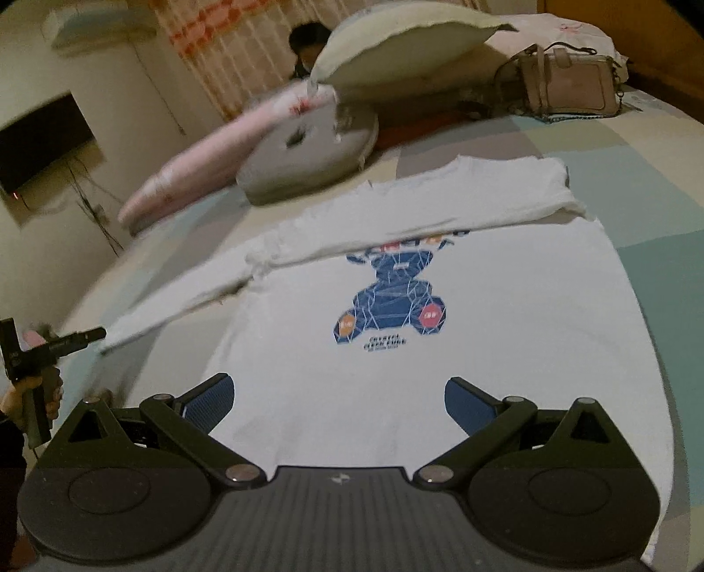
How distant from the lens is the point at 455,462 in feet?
0.200

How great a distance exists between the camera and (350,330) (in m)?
0.296

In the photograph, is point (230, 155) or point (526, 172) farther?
point (230, 155)

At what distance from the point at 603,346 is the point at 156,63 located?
10.573ft

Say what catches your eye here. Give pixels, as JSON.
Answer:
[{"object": "bed", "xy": [651, 185]}]

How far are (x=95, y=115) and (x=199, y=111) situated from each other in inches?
41.07

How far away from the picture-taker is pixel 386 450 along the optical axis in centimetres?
19.9

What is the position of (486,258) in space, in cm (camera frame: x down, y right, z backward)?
(-4.2, 13.7, -28.4)

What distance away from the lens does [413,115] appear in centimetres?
68.4

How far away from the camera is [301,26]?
1.027 metres

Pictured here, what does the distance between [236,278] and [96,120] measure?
2149 millimetres

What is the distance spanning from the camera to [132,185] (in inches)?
70.52

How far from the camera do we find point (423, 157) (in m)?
0.523

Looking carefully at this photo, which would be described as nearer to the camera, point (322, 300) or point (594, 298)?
point (594, 298)

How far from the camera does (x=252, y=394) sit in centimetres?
28.7

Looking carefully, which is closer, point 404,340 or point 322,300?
point 404,340

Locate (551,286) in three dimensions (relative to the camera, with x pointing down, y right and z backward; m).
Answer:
(-0.014, 0.172, -0.229)

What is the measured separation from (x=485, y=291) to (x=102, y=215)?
2.120 m
